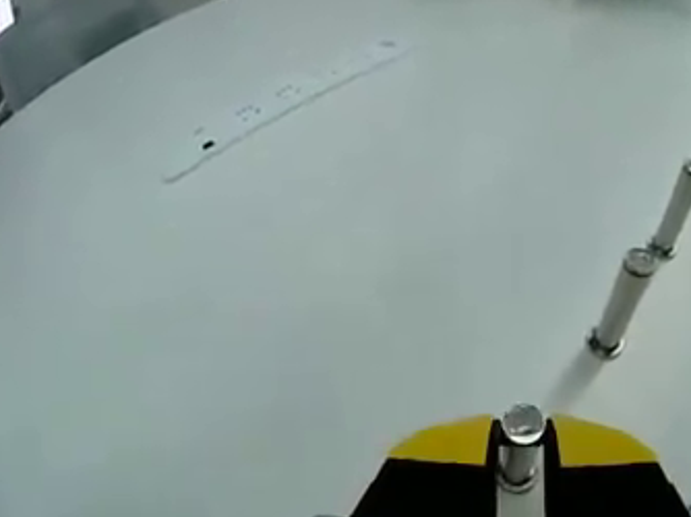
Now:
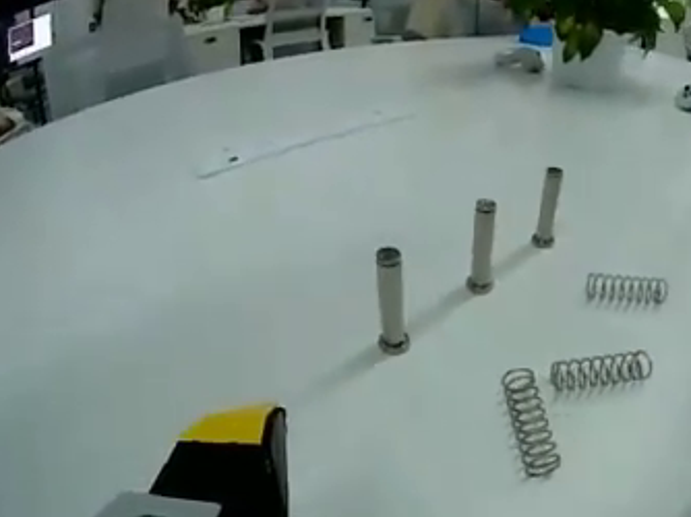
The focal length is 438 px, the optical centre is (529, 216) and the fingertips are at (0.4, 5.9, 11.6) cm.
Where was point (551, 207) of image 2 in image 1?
[681, 214]
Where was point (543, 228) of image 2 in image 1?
[665, 235]
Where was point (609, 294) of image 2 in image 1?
out of view
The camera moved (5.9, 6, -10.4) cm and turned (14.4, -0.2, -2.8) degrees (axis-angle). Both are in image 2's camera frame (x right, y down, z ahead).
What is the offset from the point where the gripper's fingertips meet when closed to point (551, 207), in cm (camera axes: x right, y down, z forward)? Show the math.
Match in image 1: (681, 214)
Lens distortion: small
With the camera's turn undone = (681, 214) rotated by (-14.4, 0.2, 2.8) degrees = (685, 334)
Shift in x = 685 - 551 = 134 px
Pixels from centre = 685 - 529 = 156 px
Depth = (focal length * move right - pixels from centre * move ahead) / shift = (438 * 5.9 - 156 * (-10.4)) / 134 = (2584.2 - (-1622.4)) / 134 = 4206.6 / 134 = 31.4 cm
Right of the camera = (x - centre x) * depth / focal length = (551 - 529) * 31.4 / 438 = 1.6 cm
Down from the camera = (y - centre y) * depth / focal length = (207 - 216) * 31.4 / 438 = -0.6 cm
From the fingertips = (right, down, depth) - fingertips = (1.6, -0.6, 31.4) - (0.4, 5.9, 11.6) = (1.2, -6.5, 19.8) cm
Between the fingers? no
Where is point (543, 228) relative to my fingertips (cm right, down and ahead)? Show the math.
Match in image 1: (665, 235)
Lens distortion: small
With the camera's turn undone = (665, 235) rotated by (-14.4, 0.2, 2.8) degrees = (669, 356)
Shift in y = 356 - 228 = 128 px
Pixels from centre = 356 - 216 = 140 px
Depth = (focal length * move down - pixels from centre * move ahead) / shift = (438 * 6 - 140 * (-10.4)) / 128 = (2628 - (-1456)) / 128 = 4084 / 128 = 31.9 cm
Right of the camera = (x - centre x) * depth / focal length = (543 - 529) * 31.9 / 438 = 1.0 cm
Down from the camera = (y - centre y) * depth / focal length = (228 - 216) * 31.9 / 438 = 0.9 cm
From the fingertips = (right, down, depth) - fingertips = (1.0, 0.9, 31.9) - (0.4, 5.9, 11.6) = (0.6, -5.0, 20.3) cm
Between the fingers? no
